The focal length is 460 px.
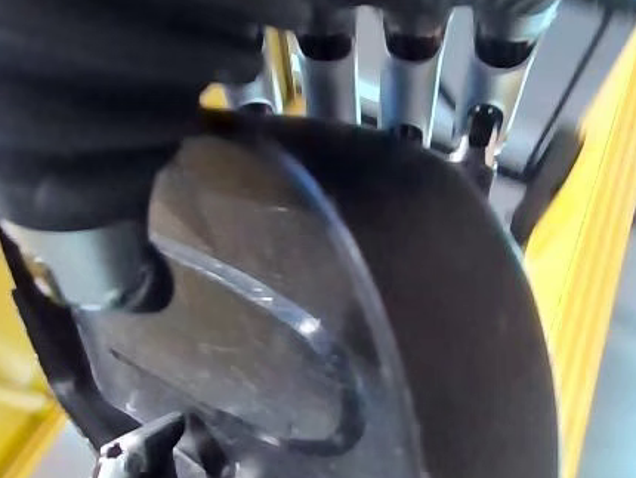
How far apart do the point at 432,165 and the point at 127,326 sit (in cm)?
17.5

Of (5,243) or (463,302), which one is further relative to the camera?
(5,243)

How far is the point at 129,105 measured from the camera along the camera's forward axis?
0.211 ft

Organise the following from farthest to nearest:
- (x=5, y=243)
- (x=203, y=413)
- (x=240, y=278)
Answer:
(x=5, y=243) → (x=203, y=413) → (x=240, y=278)

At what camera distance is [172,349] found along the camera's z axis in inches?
8.38

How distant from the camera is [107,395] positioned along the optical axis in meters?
0.293

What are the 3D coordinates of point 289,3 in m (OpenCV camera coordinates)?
(-0.004, -0.031, 0.066)

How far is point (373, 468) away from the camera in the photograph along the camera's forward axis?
143mm

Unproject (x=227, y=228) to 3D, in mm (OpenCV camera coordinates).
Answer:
(-29, -3, 155)

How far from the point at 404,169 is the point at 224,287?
10.2 cm

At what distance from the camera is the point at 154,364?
0.223 m

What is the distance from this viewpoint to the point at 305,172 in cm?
8.4

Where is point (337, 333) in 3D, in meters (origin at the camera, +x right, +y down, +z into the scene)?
(0.006, 0.027, 0.129)

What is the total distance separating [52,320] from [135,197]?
0.267 meters

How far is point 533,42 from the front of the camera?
100 mm

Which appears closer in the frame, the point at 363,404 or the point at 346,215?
the point at 346,215

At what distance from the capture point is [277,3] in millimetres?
65

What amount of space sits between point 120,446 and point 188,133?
0.677ft

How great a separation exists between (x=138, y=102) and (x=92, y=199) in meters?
0.015

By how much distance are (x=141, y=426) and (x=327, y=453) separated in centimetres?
13.3

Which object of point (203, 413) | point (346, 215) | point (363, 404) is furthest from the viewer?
point (203, 413)

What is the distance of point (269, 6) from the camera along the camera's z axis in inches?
2.57

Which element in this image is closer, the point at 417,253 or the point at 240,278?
the point at 417,253
